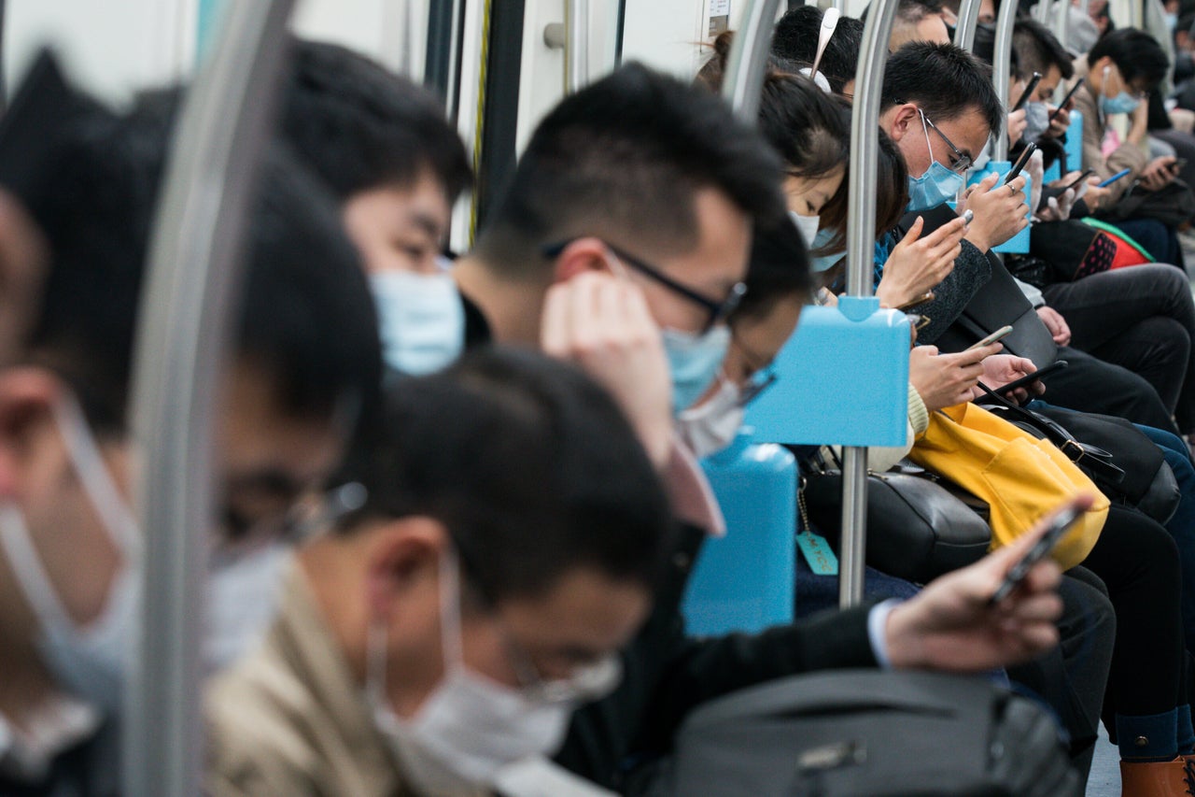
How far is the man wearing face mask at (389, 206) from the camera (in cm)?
288.0
